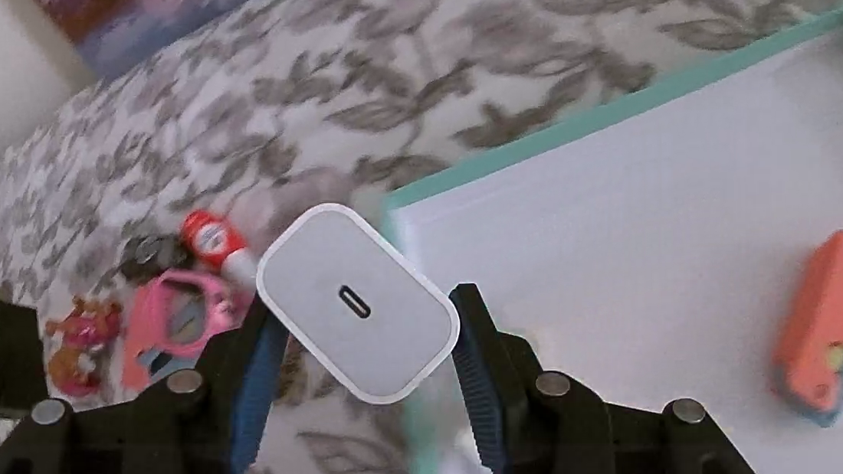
(1) Guess how far the white charger near <347, 294> is from the lens.
A. 91 millimetres B. 157 millimetres
Solution: A
(2) how long is the white charger near <347, 294>
A. 10 millimetres B. 21 millimetres C. 41 millimetres D. 81 millimetres
Solution: C
